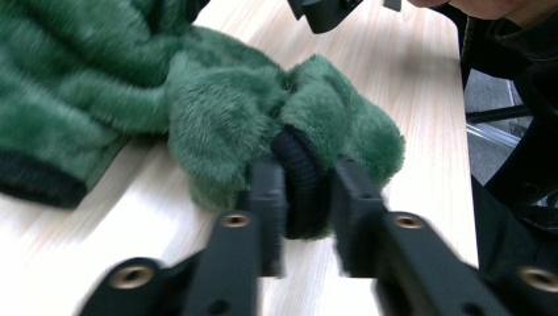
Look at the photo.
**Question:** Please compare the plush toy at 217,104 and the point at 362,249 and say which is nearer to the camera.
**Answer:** The point at 362,249.

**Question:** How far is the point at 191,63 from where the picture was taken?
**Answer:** About 145 millimeters.

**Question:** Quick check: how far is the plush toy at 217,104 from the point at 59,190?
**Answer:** About 81 millimeters.

